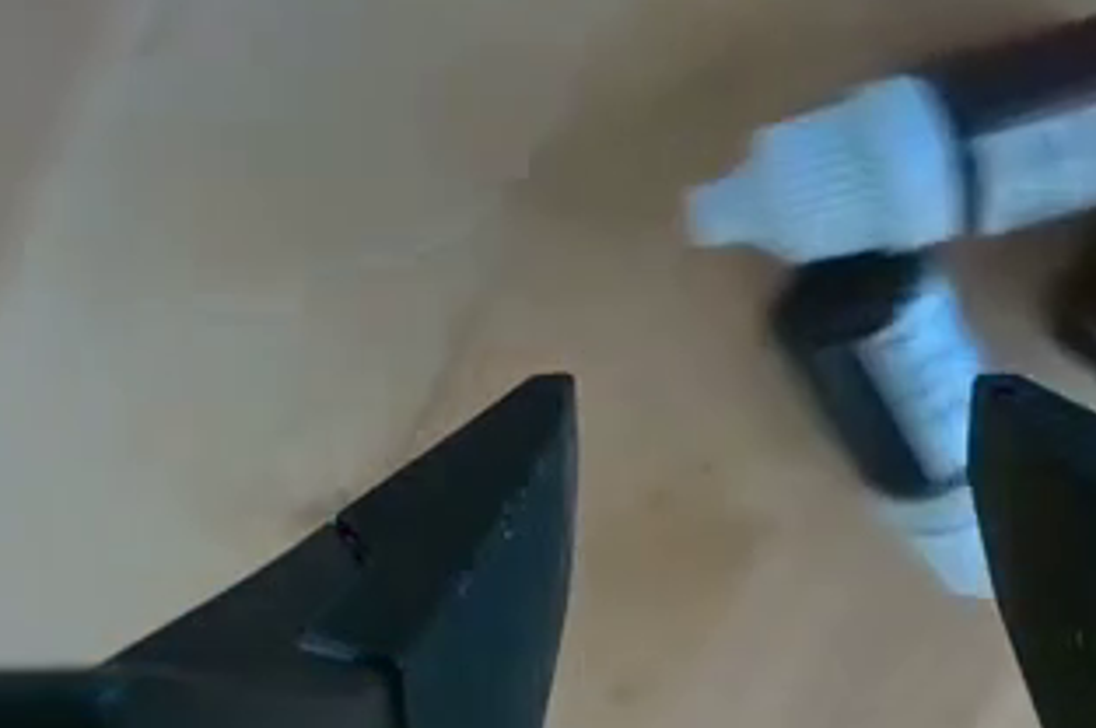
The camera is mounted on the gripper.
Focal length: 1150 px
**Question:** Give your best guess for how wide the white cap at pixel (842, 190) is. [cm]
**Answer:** 1.4 cm

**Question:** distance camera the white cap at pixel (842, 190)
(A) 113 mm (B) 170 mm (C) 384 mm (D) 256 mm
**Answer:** (A) 113 mm

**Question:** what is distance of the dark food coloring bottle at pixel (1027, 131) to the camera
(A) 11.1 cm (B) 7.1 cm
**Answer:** (A) 11.1 cm

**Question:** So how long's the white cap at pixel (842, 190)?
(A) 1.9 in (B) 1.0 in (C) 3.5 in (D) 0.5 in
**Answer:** (B) 1.0 in

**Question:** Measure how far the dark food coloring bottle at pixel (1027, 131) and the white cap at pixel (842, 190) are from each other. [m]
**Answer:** 0.019 m

